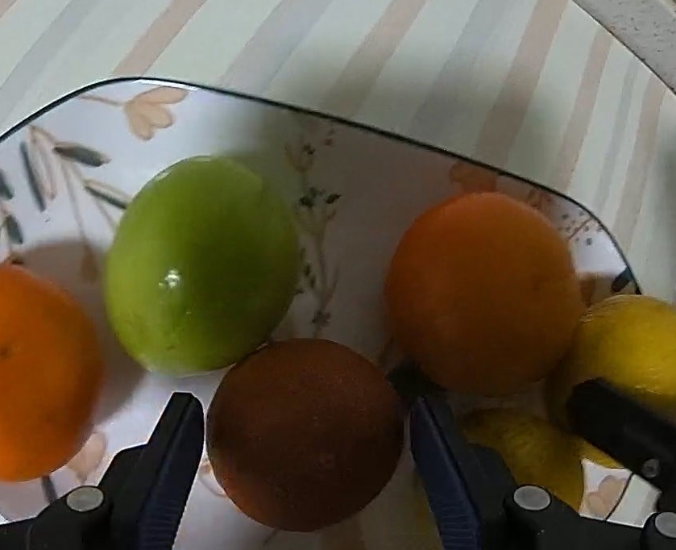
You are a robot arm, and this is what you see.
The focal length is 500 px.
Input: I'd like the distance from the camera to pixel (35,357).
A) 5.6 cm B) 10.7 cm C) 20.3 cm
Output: B
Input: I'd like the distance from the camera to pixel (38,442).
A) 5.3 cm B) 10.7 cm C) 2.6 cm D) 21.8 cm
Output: B
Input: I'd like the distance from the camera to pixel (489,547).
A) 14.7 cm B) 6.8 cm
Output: B
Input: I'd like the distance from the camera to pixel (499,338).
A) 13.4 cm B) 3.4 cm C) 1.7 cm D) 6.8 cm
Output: A
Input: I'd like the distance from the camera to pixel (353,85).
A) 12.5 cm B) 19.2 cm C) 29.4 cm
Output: B
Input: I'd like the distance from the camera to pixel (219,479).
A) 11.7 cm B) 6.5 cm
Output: A
